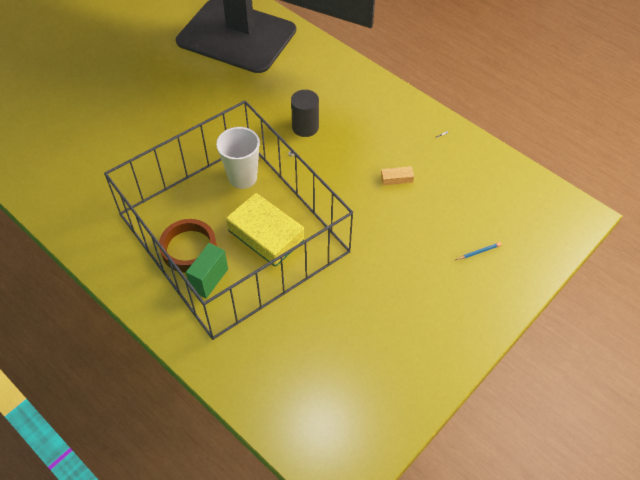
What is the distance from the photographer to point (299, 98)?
52.53 inches

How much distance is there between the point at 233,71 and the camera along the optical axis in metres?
1.481

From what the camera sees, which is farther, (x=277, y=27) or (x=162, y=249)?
(x=277, y=27)

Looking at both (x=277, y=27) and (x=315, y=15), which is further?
(x=315, y=15)

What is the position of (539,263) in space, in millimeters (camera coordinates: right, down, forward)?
(371, 40, 1220)

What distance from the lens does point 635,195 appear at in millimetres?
2171

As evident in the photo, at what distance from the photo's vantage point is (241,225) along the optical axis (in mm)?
1215

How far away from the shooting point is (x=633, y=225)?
210.8cm

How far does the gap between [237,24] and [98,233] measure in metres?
0.559

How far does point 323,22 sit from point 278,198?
1500mm

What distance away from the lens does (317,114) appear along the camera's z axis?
135.0 centimetres

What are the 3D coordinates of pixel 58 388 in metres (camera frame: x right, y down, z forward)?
(-0.658, 0.374, 1.818)

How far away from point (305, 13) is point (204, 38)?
1.204 m

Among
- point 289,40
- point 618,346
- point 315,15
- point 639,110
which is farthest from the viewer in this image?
point 315,15

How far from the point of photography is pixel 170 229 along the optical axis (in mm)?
1228

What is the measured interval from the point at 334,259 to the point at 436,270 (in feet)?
0.564

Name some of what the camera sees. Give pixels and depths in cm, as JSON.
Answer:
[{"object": "cup", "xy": [239, 147], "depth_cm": 129.7}, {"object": "box", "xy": [207, 270], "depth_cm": 114.1}]

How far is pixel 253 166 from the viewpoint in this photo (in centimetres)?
126.5
